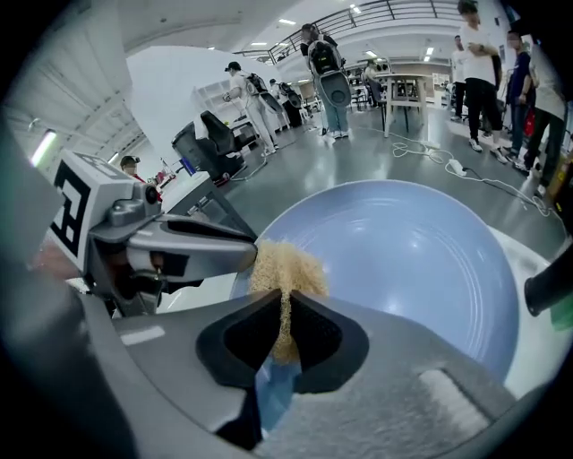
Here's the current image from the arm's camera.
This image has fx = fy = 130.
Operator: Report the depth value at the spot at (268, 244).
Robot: ~12 centimetres.
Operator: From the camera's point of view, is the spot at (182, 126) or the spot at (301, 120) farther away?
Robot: The spot at (301, 120).
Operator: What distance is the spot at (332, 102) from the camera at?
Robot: ~120 centimetres.
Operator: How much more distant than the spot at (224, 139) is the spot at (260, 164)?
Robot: ~50 centimetres.
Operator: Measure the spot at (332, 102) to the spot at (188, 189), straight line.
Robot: ~172 centimetres.
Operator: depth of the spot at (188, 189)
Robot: ~72 centimetres.
